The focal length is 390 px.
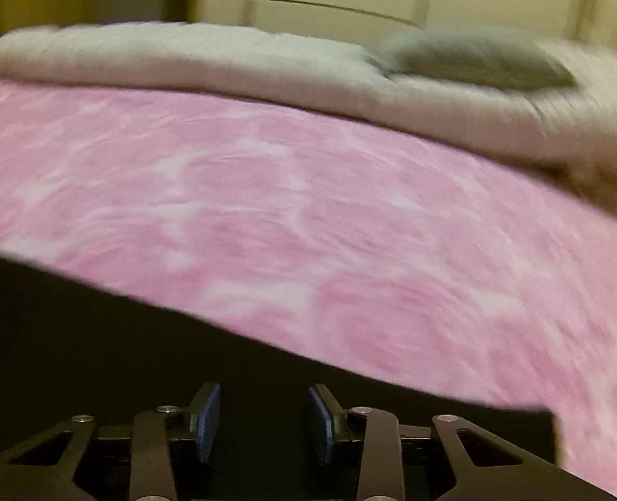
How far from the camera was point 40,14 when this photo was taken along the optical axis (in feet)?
4.445

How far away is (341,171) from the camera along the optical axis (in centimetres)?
42.4

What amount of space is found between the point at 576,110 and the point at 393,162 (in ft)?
1.307

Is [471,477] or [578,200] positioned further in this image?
[578,200]

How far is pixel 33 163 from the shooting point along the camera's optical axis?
0.349m

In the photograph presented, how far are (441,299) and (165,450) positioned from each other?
22.2 centimetres

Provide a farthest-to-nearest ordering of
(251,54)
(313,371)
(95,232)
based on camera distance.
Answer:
1. (251,54)
2. (95,232)
3. (313,371)

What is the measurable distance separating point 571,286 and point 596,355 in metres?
0.098

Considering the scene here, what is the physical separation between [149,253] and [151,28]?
0.844 metres

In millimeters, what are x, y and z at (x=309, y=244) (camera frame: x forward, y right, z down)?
(283, 1, -4)

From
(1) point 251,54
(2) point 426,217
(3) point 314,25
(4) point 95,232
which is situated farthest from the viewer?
(3) point 314,25

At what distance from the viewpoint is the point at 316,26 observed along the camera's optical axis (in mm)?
1761

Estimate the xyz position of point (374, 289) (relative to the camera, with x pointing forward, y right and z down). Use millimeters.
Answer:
(250, 43, 25)

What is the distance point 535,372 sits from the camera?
0.206m

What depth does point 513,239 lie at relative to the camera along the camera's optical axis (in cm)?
36.7

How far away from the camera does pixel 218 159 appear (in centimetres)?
40.2

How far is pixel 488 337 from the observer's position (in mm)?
228

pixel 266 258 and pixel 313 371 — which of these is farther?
pixel 266 258

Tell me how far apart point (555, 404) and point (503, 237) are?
8.35 inches

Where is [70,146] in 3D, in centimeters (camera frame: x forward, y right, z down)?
(39.7, -28.3, -13.7)

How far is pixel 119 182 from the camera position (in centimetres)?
32.7

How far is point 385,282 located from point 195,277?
12.5 cm

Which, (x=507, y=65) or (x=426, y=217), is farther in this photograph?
(x=507, y=65)
